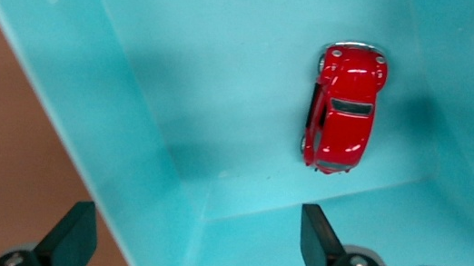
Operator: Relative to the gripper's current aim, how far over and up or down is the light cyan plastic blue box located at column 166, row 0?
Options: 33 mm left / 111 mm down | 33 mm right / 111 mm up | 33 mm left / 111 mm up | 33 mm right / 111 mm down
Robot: 33 mm left / 111 mm up
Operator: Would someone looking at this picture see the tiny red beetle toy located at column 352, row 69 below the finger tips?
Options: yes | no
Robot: no
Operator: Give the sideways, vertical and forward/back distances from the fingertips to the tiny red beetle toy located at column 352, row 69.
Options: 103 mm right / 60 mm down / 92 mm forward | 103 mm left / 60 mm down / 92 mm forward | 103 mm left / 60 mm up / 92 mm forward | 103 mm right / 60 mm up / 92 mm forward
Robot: 103 mm right / 60 mm up / 92 mm forward
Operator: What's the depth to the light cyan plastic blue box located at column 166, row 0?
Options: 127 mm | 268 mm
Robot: 268 mm
